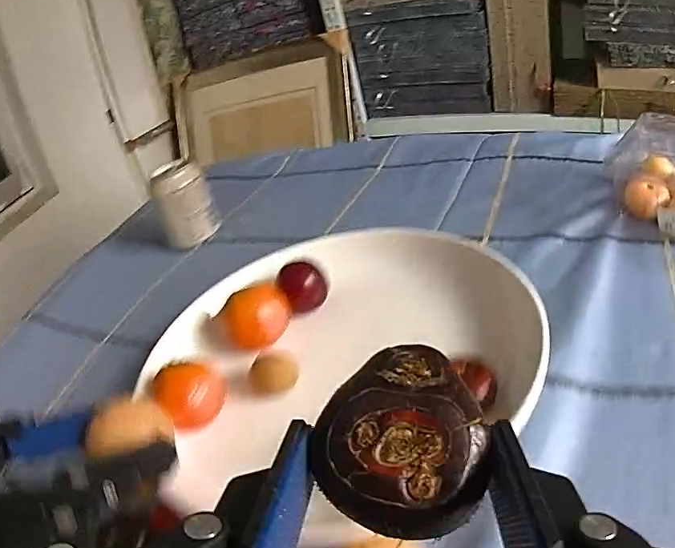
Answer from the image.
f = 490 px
what depth is pixel (190, 191) at
In centimeters, please.
51.7cm

what depth is the dark brown fruit at (402, 445) at
In centimeters, please.
11.0cm

what depth is pixel (645, 492) at
In centimeters, please.
18.8cm

